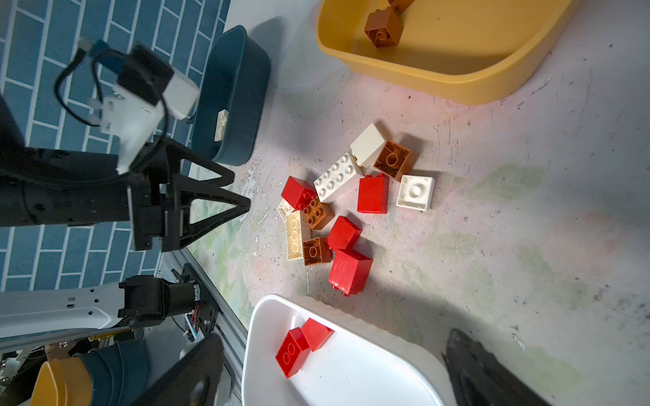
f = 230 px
[request] After a 0.3 meters push forward along its pointing axis, is the end effector still shy of the brown lego @ (317, 251)?
[reply] No
[request] if the hand moves 0.08 meters straight ahead, does it still fall short of the red lego @ (373, 186)
[reply] Yes
[request] Follow the gripper's pointing line: does it get within 0.03 meters of the red lego @ (373, 186)?
[reply] No
[request] Estimate how far the brown lego @ (317, 251) sits to the left or right of the gripper tips. Give it in m. Use a full sentence.
[reply] The arm's lateral step to align the jaws with the brown lego @ (317, 251) is 0.015 meters to the left.
